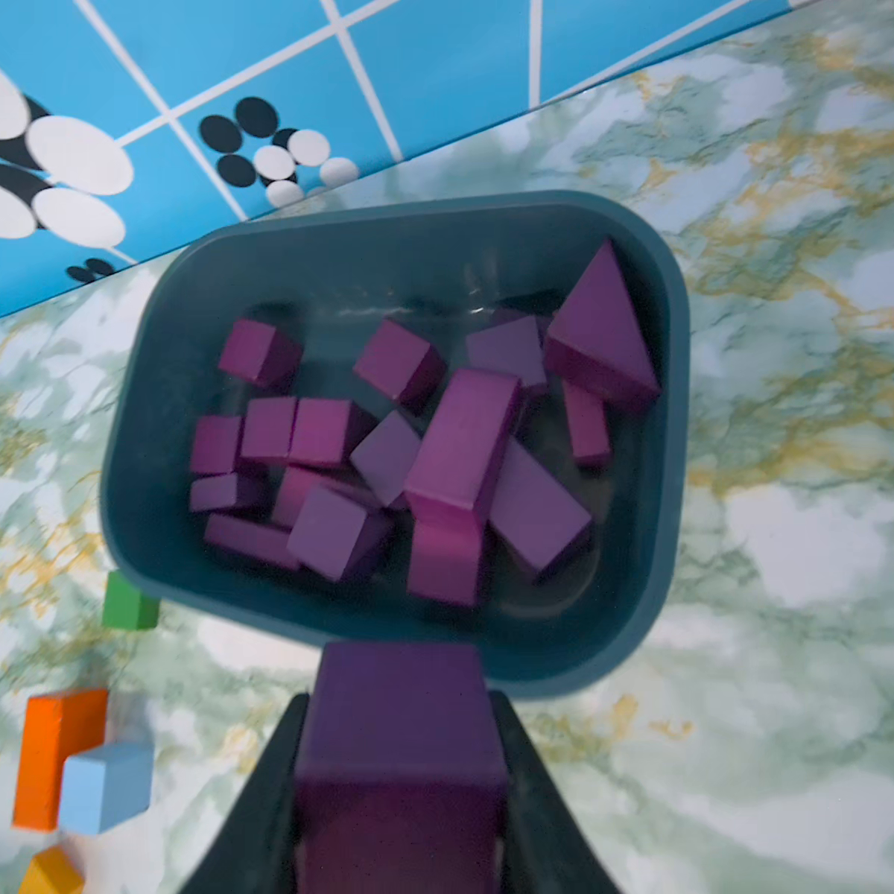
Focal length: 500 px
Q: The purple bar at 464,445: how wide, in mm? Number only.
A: 30
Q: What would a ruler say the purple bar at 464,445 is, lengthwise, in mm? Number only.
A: 61
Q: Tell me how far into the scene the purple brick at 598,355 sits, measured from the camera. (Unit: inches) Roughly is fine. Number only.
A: 7
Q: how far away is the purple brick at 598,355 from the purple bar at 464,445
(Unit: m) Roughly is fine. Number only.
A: 0.05
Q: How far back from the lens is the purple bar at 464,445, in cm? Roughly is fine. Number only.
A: 19
